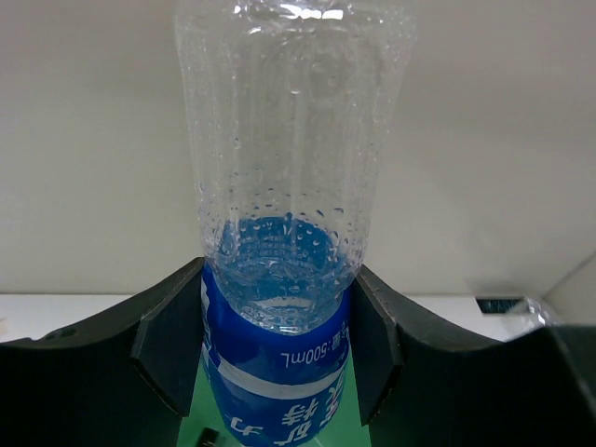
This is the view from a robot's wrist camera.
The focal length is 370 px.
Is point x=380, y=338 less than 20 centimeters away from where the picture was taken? Yes
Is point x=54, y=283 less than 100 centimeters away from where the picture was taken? Yes
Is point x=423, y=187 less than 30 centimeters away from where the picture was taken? No
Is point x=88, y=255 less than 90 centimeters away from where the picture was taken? Yes
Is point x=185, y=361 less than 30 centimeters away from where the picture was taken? Yes
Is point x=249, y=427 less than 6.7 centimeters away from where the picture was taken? No
